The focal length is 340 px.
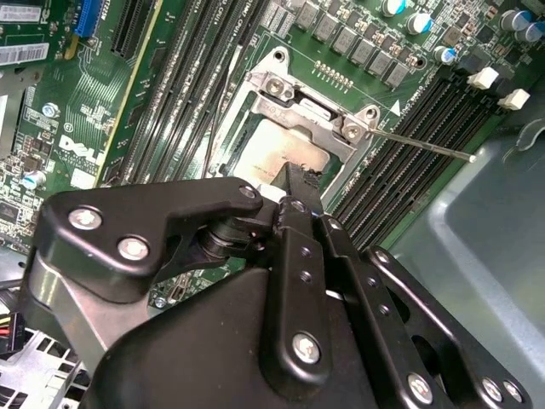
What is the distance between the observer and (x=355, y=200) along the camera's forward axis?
199mm

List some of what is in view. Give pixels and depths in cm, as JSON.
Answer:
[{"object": "cover", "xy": [280, 85], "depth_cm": 16.5}, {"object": "cpu", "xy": [285, 154], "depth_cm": 18.1}, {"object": "thin locking lever", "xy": [425, 146], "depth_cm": 13.1}]

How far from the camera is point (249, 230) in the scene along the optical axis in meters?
0.11

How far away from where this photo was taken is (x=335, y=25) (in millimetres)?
152

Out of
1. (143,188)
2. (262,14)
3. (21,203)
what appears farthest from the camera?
(21,203)

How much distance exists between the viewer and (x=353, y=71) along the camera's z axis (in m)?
0.17

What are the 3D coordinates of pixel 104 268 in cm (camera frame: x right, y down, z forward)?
(-3.1, 1.2, 6.3)

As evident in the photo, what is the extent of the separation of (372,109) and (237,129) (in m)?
0.07

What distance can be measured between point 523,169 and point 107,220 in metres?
0.18

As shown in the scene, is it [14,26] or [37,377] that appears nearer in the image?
[14,26]

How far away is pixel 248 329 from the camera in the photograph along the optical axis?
6.9cm

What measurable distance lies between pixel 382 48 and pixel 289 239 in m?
0.12

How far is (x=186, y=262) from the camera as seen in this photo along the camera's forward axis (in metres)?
0.10

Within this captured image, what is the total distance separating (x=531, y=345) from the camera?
12.0 centimetres

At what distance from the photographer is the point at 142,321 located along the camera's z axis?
0.07m

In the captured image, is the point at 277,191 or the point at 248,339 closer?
the point at 248,339

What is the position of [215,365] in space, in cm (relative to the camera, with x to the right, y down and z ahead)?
(-1.0, 2.8, 5.9)

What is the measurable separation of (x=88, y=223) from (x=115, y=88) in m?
0.13
